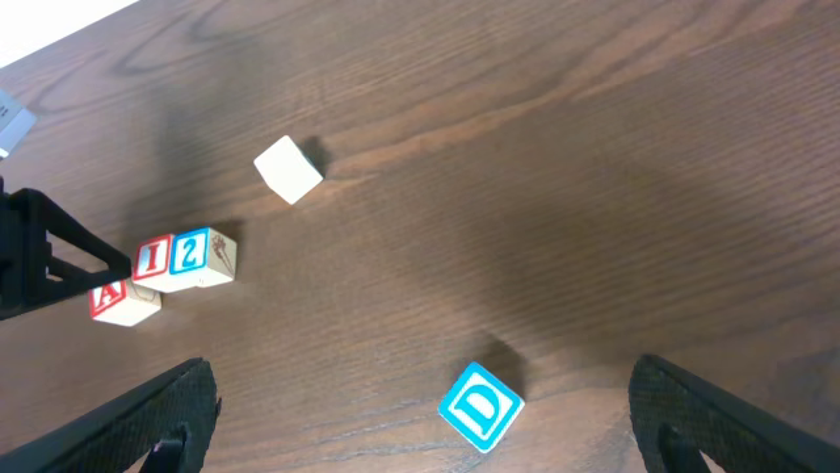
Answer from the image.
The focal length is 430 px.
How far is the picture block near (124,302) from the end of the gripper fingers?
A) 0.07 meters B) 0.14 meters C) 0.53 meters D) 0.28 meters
D
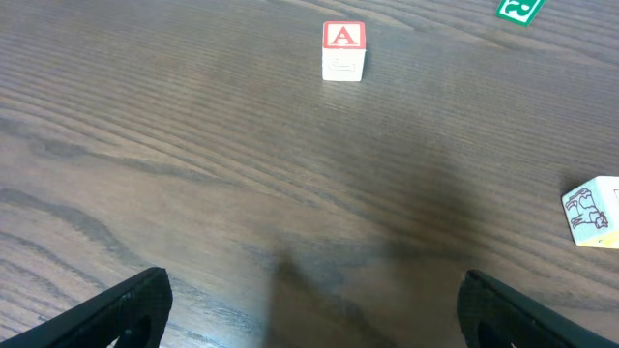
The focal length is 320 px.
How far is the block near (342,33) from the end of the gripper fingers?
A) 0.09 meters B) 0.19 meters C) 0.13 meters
B
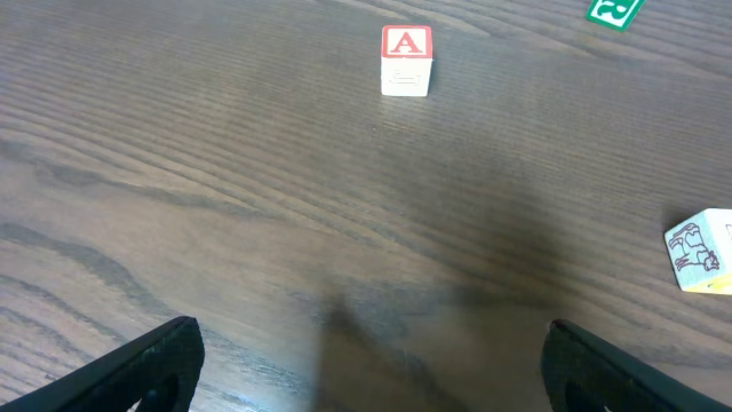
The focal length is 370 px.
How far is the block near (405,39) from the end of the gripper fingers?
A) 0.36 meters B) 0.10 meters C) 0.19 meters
C
